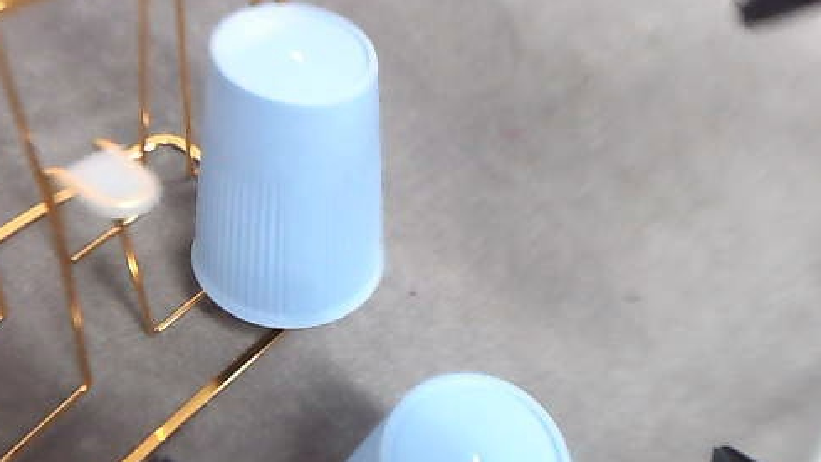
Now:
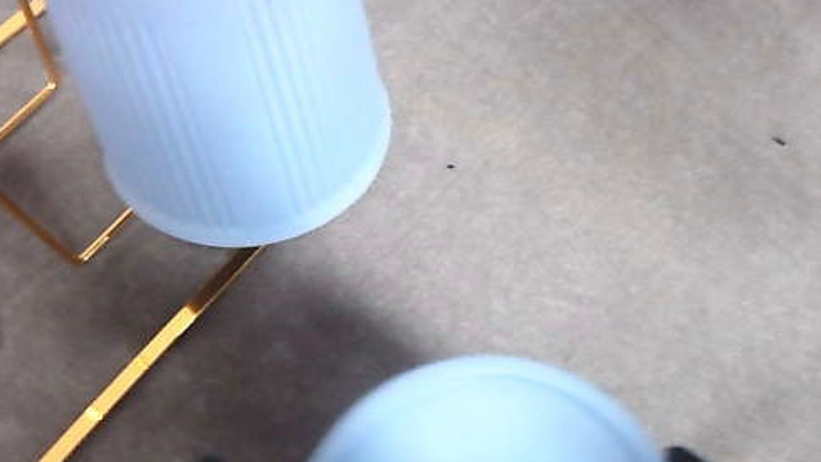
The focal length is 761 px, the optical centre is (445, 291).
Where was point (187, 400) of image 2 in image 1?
[222, 435]
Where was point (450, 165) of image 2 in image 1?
[413, 292]
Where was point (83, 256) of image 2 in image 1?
[158, 327]
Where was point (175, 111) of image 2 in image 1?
[275, 235]
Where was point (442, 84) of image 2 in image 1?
[409, 239]
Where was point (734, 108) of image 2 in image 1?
[604, 275]
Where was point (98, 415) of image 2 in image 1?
[158, 439]
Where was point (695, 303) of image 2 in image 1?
[574, 399]
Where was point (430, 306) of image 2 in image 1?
[395, 386]
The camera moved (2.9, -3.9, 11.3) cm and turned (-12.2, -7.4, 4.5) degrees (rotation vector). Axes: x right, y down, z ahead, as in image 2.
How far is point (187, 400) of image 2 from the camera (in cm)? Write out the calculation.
In image 1: (222, 435)
Lens distortion: small
With the camera's turn undone = (222, 435) rotated by (12.2, 7.4, -4.5) degrees = (334, 282)
Disparity in x = 334 - 187 = 147 px
Pixels from centre = 334 - 445 = -111 px
Depth = (focal length × move right - pixels from centre × move ahead) / disparity = (761 × 2.9 - (-111) × 11.3) / 147 = (2206.9 - (-1254.3)) / 147 = 3461.2 / 147 = 23.5 cm
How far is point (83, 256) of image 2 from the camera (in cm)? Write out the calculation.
In image 1: (158, 327)
Lens distortion: small
With the camera's turn undone = (158, 327) rotated by (12.2, 7.4, -4.5) degrees = (261, 184)
Disparity in x = 261 - 83 = 178 px
Pixels from centre = 261 - 445 = -184 px
Depth = (focal length × move right - pixels from centre × move ahead) / disparity = (761 × 2.9 - (-184) × 11.3) / 178 = (2206.9 - (-2079.2)) / 178 = 4286.1 / 178 = 24.1 cm
